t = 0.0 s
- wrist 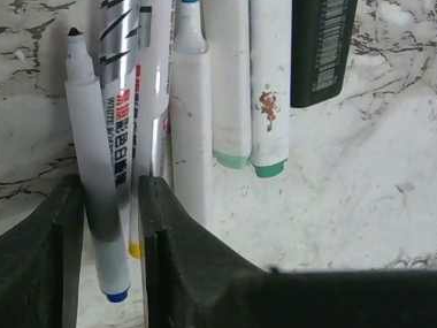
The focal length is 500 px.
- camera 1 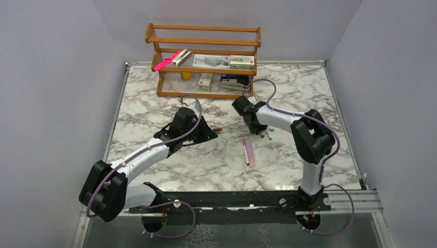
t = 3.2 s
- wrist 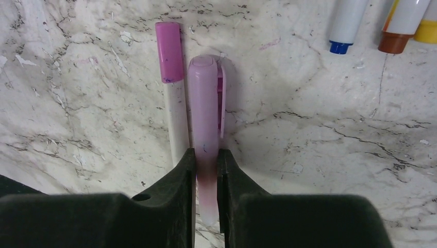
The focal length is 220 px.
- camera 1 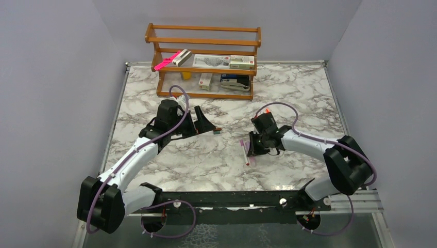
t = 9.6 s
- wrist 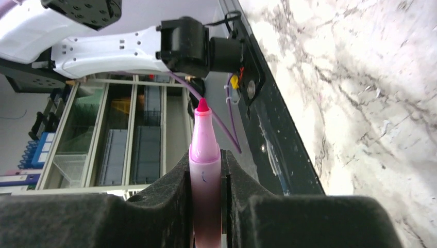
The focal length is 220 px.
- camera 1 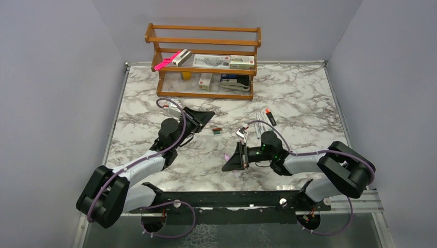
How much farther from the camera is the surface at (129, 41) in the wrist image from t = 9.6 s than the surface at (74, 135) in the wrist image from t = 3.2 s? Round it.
17 cm.

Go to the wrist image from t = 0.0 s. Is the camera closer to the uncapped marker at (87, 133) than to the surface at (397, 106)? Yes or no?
Yes.

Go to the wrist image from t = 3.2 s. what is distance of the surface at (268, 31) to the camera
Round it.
11 cm.

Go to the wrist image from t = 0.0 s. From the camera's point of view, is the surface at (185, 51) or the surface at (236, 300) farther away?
The surface at (185, 51).

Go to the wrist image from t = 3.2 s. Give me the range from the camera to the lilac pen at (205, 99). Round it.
12 cm.

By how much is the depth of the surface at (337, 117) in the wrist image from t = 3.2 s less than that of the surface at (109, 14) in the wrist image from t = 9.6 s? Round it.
12 cm.

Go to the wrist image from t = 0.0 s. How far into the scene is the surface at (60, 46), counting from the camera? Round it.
12 cm.

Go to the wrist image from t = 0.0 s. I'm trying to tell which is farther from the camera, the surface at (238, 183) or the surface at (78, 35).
The surface at (238, 183).

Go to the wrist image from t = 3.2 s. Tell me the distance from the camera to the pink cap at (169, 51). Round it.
12 cm.

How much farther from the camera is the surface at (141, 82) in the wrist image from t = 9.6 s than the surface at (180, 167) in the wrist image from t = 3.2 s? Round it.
256 cm.

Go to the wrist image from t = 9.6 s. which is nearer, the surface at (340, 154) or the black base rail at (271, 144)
The surface at (340, 154).

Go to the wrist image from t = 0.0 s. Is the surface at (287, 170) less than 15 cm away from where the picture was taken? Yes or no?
No.

